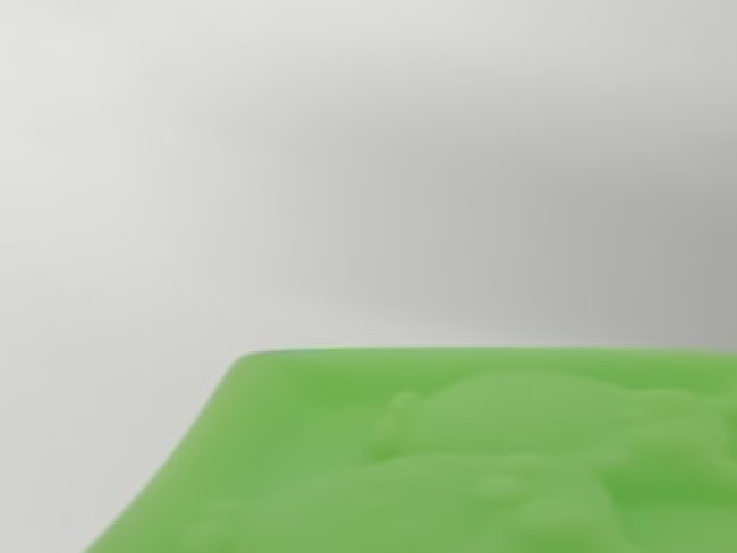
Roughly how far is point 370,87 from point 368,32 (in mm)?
10

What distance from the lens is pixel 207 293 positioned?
0.248 metres

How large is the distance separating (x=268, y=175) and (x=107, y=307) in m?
0.045

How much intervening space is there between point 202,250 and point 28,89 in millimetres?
45

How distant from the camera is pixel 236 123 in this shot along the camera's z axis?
0.240 meters

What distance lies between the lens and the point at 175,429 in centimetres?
25.5

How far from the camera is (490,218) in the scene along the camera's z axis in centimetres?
23.7

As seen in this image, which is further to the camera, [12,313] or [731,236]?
[12,313]

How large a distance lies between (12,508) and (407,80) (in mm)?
129

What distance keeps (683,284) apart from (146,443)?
0.121 meters

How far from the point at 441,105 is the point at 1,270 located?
0.098m

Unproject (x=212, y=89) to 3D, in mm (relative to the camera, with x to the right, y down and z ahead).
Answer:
(-31, -37, 239)

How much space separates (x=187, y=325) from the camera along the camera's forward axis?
25.0cm

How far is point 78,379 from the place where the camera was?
256mm

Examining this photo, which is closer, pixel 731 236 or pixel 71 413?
pixel 731 236

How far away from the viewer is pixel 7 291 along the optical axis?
0.253 m

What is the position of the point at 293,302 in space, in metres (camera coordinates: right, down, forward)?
(-0.016, 0.006, 0.246)

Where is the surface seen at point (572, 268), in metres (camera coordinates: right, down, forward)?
(0.042, -0.002, 0.237)

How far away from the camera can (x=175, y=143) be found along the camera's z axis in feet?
0.795

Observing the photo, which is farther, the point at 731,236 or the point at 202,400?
the point at 202,400

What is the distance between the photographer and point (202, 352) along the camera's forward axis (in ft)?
0.824
